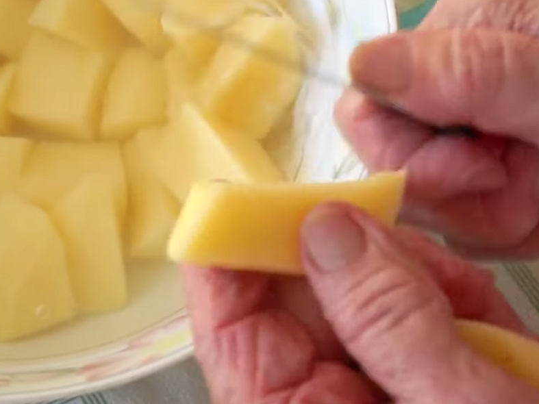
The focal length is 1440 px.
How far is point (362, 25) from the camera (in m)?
0.422
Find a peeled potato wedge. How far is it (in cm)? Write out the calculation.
Position in the image: (268, 220)
Edge pixels: (170, 242), (402, 192)
Apparent size = √((402 − 170)² + (242 − 192)²) = 237 px
True size ≈ 5.6 cm
Distance from the camera = focal length × true size ÷ apparent size = 1440 × 5.6 ÷ 237 = 34.0 cm
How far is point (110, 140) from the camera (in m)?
0.441
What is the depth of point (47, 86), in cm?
44.0
